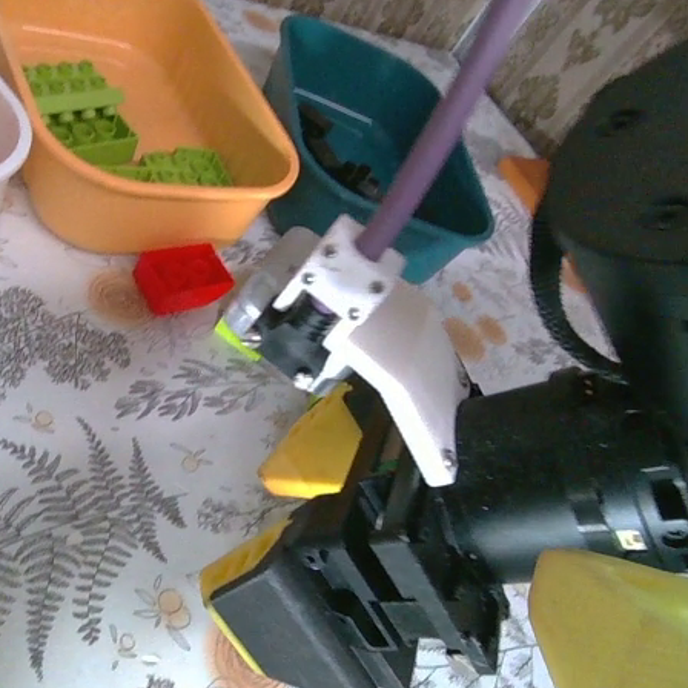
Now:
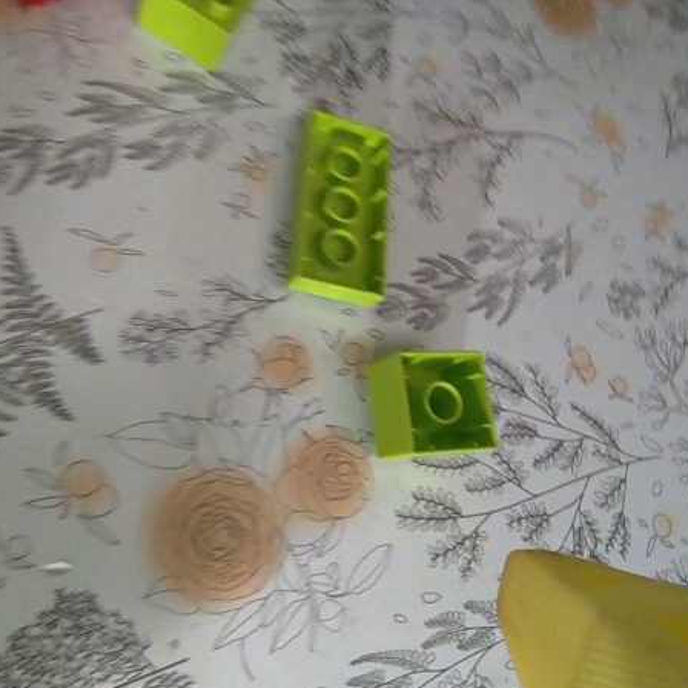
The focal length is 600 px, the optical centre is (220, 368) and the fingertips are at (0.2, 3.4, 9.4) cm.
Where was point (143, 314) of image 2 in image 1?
[211, 500]
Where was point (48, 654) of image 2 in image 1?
out of view
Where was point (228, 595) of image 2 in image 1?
out of view
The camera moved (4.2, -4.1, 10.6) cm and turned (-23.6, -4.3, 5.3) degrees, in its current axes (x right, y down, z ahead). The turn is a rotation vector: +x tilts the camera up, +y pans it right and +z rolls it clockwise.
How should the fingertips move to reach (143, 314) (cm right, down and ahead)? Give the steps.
Match in image 1: (211, 500)
Lens distortion: small
Corrected for the turn = (211, 500) rotated by (23.6, 4.3, -5.3) degrees = (257, 248)
Shift in x = 257 - 143 = 114 px
Pixels from centre = 257 - 220 = 37 px
Depth = (focal length × move right - pixels from centre × move ahead) / shift = (600 × 4.2 - 37 × 10.6) / 114 = (2520 - 392.2) / 114 = 2127.8 / 114 = 18.7 cm
Right of the camera = (x - centre x) × depth / focal length = (143 - 220) × 18.7 / 600 = -2.4 cm
Down from the camera = (y - centre y) × depth / focal length = (314 - 368) × 18.7 / 600 = -1.7 cm
From the fingertips = (right, down, depth) - fingertips = (-2.4, -1.7, 18.7) - (0.2, 3.4, 9.4) = (-2.6, -5.1, 9.3) cm
If I closed now, would that point be between the fingertips? no
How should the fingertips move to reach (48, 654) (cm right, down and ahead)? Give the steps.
Match in image 1: out of view, so can't triangulate
Estimated depth ≈ 15.6 cm
Right of the camera = (x - centre x) × depth / focal length = (48 - 220) × 15.6 / 600 = -4.5 cm
Down from the camera = (y - centre y) × depth / focal length = (654 - 368) × 15.6 / 600 = 7.4 cm
From the fingertips = (right, down, depth) - fingertips = (-4.5, 7.4, 15.6) - (0.2, 3.4, 9.4) = (-4.7, 4.0, 6.2) cm
If I closed now, would that point be between the fingertips? no
